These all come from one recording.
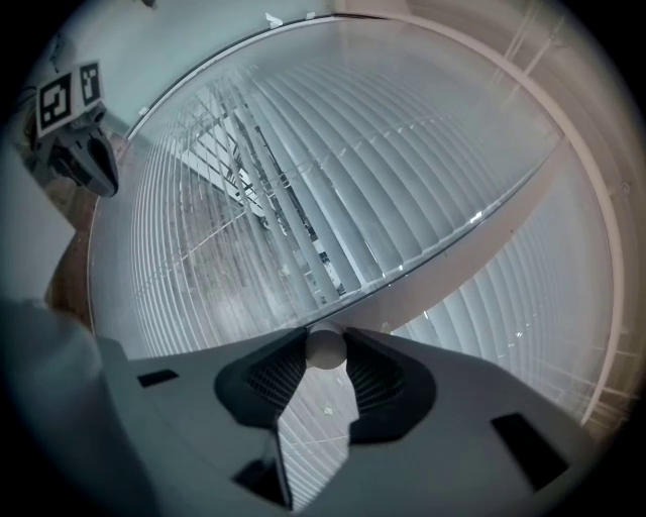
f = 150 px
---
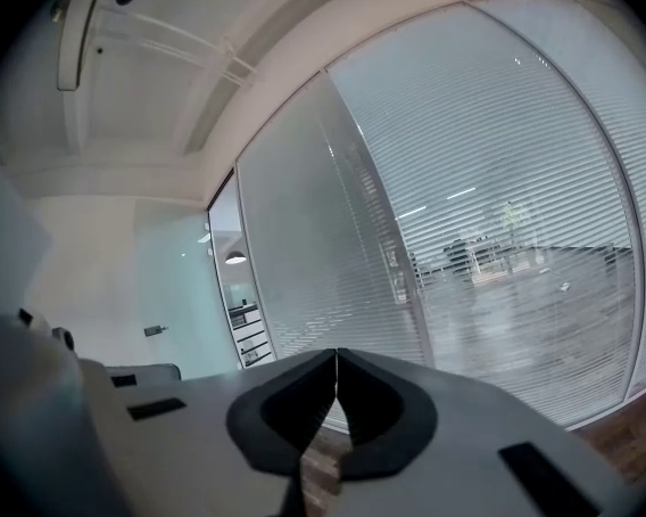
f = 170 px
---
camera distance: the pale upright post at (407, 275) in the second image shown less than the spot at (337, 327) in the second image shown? Yes
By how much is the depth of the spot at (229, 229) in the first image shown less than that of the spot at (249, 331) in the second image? 2.185 metres
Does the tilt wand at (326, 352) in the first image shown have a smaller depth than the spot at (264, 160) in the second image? Yes
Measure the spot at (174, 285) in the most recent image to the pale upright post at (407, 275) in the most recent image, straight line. 2.348 metres
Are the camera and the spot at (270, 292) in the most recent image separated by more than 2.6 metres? No
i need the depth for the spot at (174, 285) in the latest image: 1.677 metres
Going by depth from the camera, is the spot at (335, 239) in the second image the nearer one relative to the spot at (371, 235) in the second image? No
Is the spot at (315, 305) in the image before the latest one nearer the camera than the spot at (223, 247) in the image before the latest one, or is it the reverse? The spot at (315, 305) in the image before the latest one
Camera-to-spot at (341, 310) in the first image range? 0.107 metres
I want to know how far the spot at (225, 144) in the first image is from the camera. 0.192 metres
